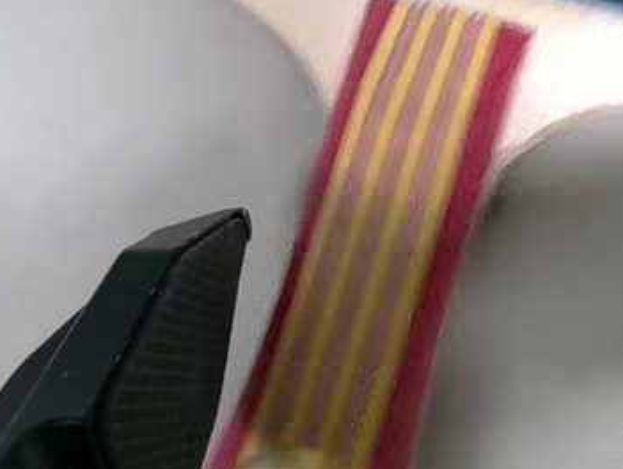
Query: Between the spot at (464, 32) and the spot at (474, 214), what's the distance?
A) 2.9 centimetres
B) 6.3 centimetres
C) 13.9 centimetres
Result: A)
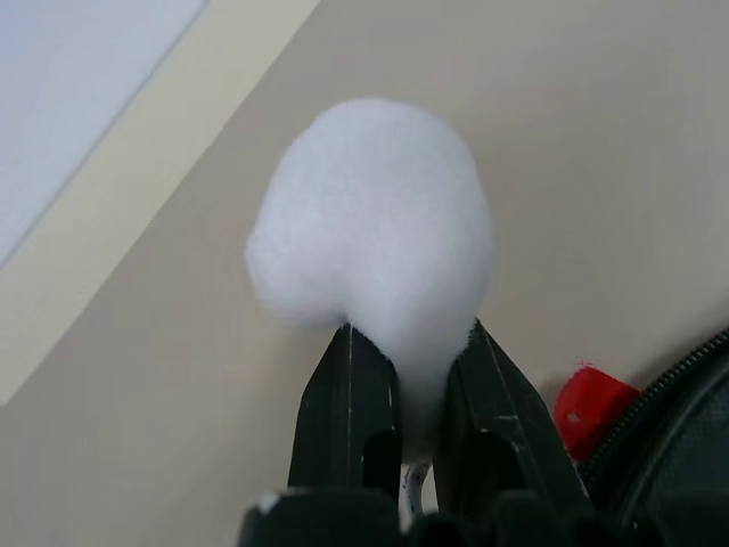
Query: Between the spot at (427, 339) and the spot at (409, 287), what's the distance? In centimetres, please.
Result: 0.8 centimetres.
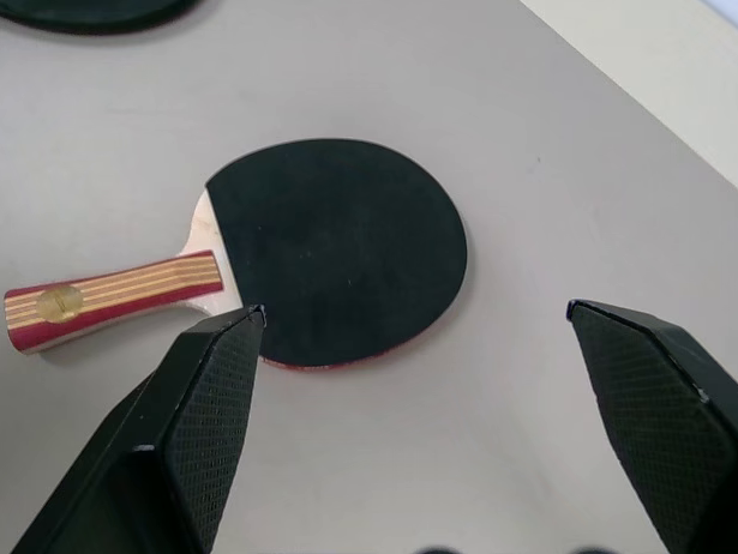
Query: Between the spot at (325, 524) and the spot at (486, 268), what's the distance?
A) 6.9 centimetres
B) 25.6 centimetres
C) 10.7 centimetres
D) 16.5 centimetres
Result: D)
